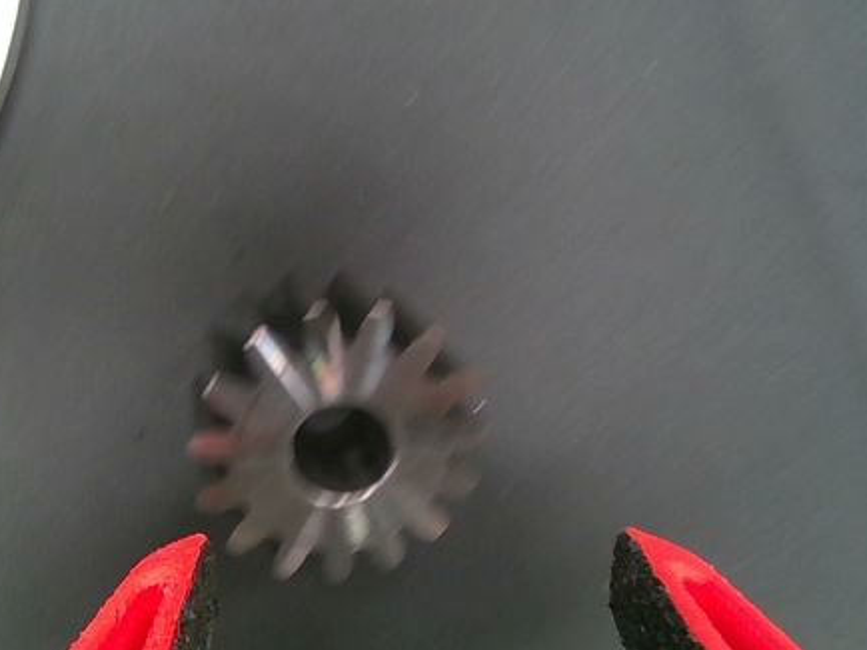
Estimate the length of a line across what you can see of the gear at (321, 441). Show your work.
Actual size ≈ 4.1 cm
Edges: (192, 441), (476, 441)
Size in pixels = 476 − 192 = 284 px
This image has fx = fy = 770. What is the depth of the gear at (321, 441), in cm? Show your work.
Depth = focal length × actual size / size in pixels = 770 × 4.1 / 284 = 11.1 cm
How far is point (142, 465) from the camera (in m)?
0.129
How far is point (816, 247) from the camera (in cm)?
14.2
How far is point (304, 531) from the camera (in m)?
0.112
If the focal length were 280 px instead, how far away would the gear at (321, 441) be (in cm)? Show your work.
Depth = focal length × actual size / size in pixels = 280 × 4.1 / 284 = 4.0 cm
